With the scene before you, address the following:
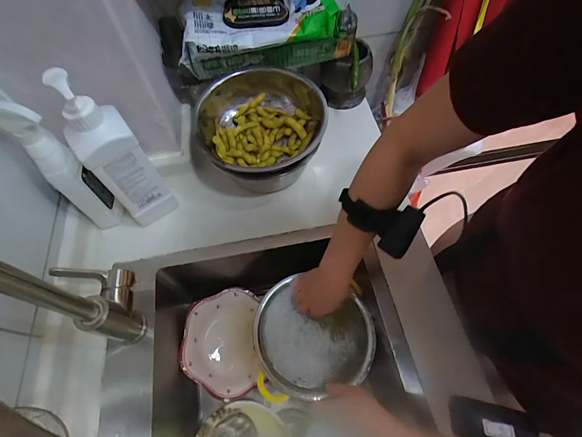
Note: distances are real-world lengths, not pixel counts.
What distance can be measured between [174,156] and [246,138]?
144 mm

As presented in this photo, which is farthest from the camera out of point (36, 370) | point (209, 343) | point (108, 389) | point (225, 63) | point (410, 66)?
point (410, 66)

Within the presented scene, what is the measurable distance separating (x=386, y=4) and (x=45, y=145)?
659 mm

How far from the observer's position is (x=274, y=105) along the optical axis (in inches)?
23.32

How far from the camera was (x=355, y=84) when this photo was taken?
1.924 feet

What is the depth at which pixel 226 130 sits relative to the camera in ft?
1.858

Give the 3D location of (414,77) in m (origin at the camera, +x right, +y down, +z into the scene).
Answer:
(0.294, -0.337, 0.768)

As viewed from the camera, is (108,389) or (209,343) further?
(209,343)

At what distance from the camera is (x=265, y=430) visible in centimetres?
56.7

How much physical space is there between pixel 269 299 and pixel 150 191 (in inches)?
10.64

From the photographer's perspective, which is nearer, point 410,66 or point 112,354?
point 112,354

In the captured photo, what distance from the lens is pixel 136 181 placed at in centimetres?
49.1

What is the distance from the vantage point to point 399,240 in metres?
0.435

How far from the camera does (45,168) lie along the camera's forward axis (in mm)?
427

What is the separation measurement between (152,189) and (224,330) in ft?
1.012

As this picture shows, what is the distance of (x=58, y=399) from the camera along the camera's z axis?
0.437 m

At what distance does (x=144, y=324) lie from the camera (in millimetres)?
520

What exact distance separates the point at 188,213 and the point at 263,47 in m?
0.320

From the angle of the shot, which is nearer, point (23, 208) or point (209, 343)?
point (23, 208)

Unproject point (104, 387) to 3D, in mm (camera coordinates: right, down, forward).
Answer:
(-279, 251, 482)

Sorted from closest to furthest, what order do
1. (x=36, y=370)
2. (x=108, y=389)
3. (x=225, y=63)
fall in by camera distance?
(x=36, y=370), (x=108, y=389), (x=225, y=63)

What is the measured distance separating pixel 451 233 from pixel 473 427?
0.335 meters

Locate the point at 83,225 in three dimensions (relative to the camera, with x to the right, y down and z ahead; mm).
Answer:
(-363, 11, 554)
